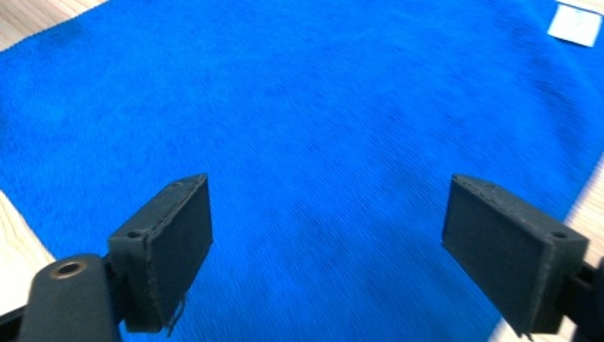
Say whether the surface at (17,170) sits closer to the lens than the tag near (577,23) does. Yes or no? yes
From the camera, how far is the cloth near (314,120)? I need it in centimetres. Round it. 16 cm
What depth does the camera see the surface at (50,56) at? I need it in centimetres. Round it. 20 cm
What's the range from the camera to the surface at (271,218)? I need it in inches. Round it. 5 in
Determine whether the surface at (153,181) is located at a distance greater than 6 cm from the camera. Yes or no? yes
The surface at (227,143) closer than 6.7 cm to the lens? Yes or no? no
